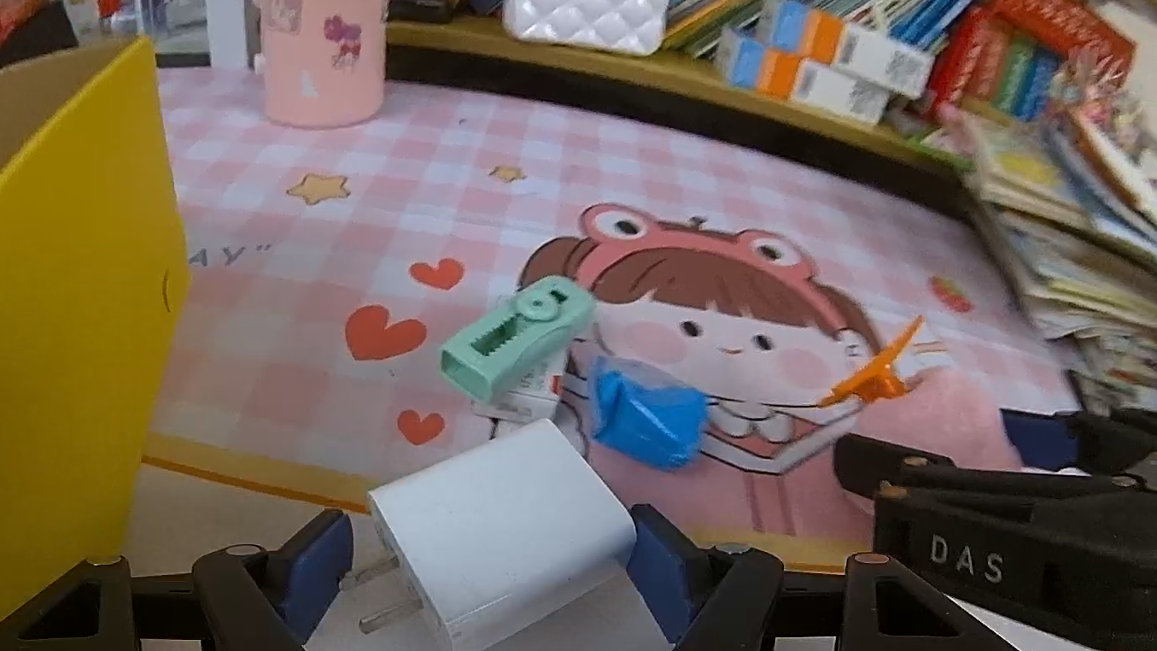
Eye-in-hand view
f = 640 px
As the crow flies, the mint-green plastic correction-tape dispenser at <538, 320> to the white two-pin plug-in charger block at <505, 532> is 4.0 inches.
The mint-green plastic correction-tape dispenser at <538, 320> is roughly 0.9 inches across.
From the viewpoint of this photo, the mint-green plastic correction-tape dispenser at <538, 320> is 8.6 inches away.
